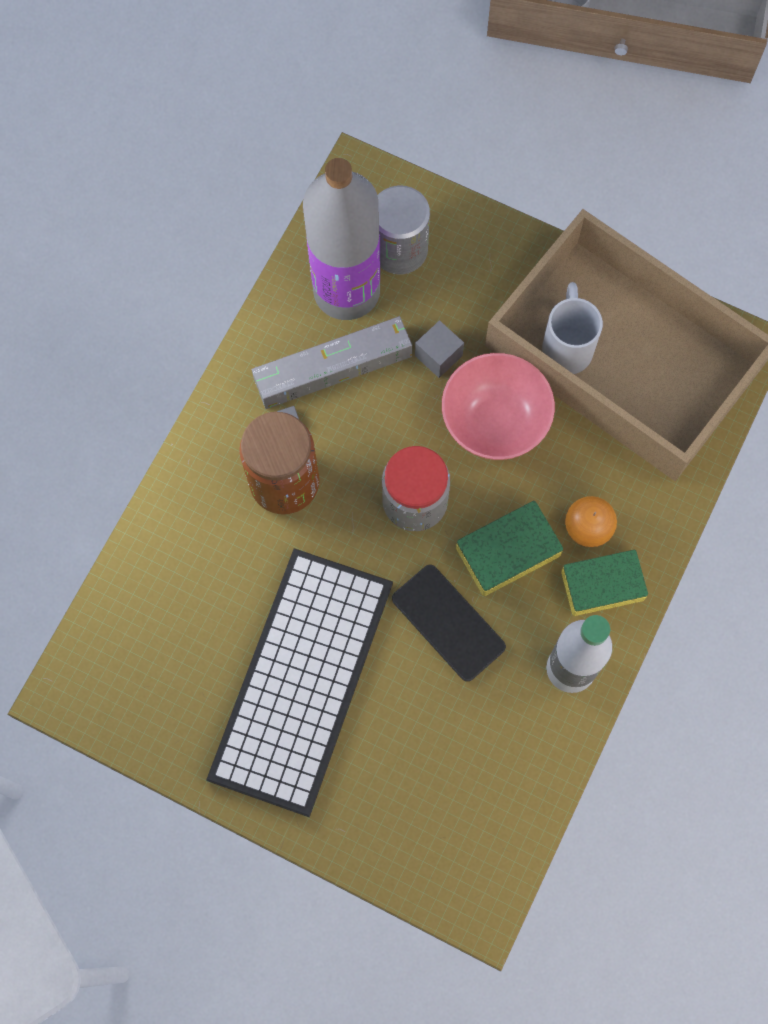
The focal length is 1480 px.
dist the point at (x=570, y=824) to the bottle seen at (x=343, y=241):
4.5 ft
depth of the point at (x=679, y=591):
9.2 ft
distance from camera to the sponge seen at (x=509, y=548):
5.9 ft
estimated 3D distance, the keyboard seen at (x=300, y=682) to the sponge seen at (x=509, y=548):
1.0 ft
